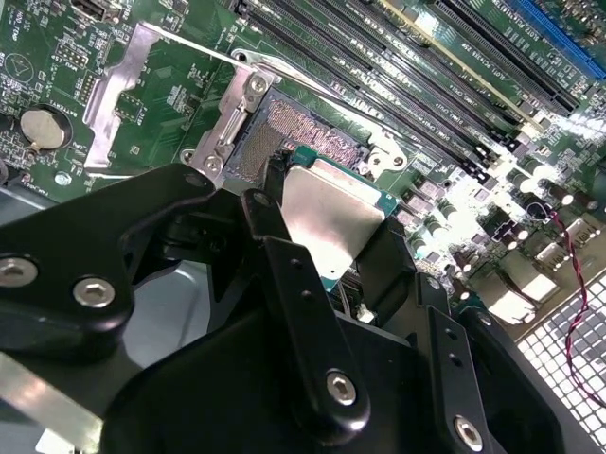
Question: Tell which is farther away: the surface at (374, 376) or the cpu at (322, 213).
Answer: the cpu at (322, 213)

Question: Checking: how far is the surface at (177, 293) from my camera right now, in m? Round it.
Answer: roughly 0.21 m

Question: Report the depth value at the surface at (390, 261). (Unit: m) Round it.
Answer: roughly 0.14 m

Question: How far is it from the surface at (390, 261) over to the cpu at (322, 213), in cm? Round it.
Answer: roughly 3 cm

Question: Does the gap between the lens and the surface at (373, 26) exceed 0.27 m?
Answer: no

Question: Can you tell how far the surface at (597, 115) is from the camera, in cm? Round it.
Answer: roughly 19 cm

